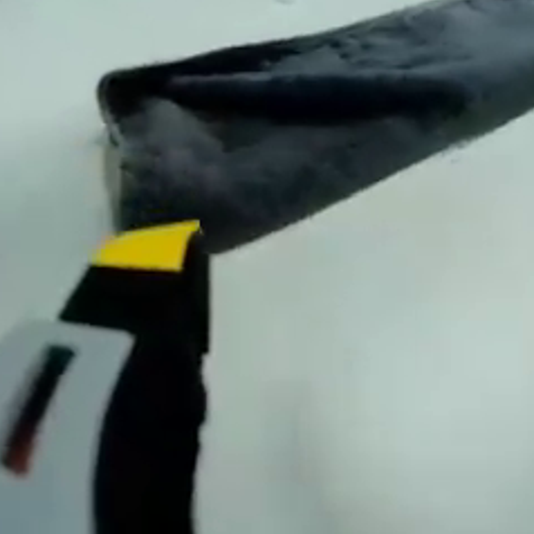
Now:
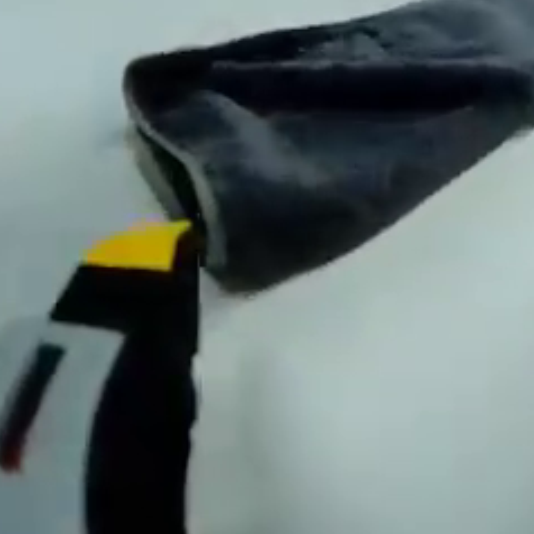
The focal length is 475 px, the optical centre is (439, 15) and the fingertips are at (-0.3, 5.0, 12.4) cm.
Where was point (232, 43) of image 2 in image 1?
[191, 59]
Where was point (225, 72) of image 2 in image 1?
[180, 85]
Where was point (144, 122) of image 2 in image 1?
[114, 128]
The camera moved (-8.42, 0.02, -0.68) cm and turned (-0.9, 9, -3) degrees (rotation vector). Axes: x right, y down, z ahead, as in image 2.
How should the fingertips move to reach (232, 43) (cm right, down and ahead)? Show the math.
Same point in image 1: (191, 59)
Lens distortion: too large to triangulate
Depth by eye ≈ 26.7 cm
Right of the camera ≈ -12.5 cm
Down from the camera ≈ 1.7 cm
From the fingertips = (right, down, depth) − fingertips = (-12.5, 1.7, 26.7) − (-0.3, 5.0, 12.4) = (-12.2, -3.3, 14.3) cm
Would the fingertips close on that exact spot? no
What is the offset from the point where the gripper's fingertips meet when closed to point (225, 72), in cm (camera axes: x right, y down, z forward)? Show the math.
Same point in image 1: (180, 85)
Lens distortion: too large to triangulate
Depth by eye ≈ 24.6 cm
Right of the camera ≈ -12.0 cm
Down from the camera ≈ 3.2 cm
From the fingertips = (right, down, depth) − fingertips = (-12.0, 3.2, 24.6) − (-0.3, 5.0, 12.4) = (-11.7, -1.8, 12.2) cm
Would the fingertips close on that exact spot? no
